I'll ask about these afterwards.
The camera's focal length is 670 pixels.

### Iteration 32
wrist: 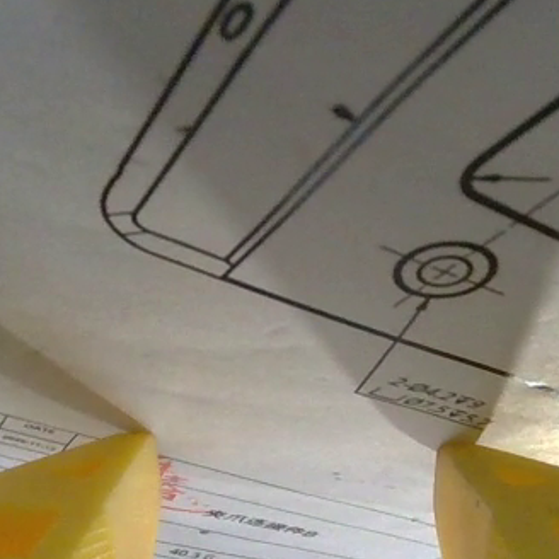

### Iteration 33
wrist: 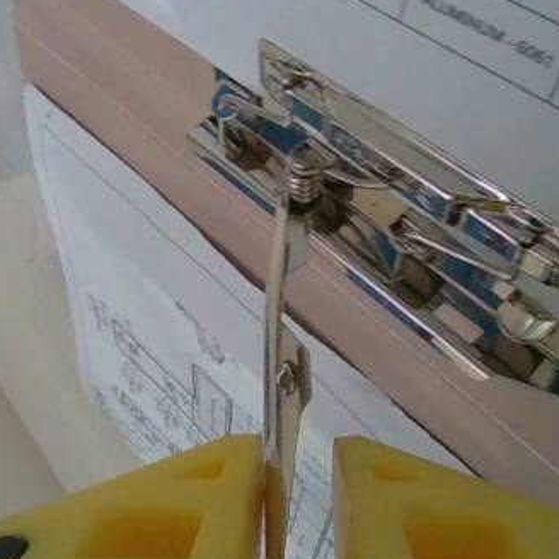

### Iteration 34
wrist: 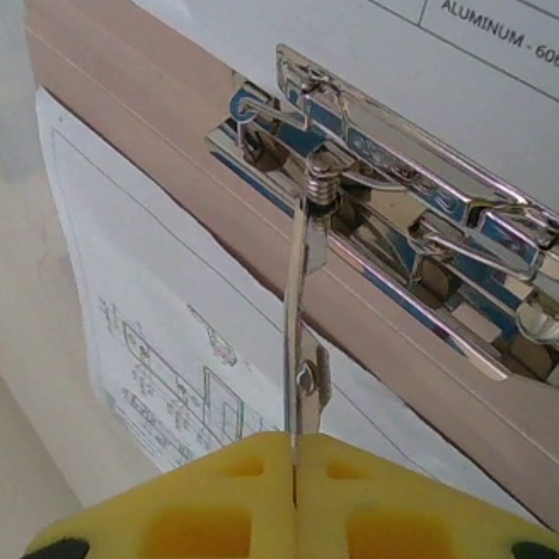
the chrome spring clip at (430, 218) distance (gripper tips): 0.05 m
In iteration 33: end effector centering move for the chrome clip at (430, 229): 0.02 m to the right; 0.02 m up
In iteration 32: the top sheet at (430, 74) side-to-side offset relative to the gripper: 0.01 m to the right
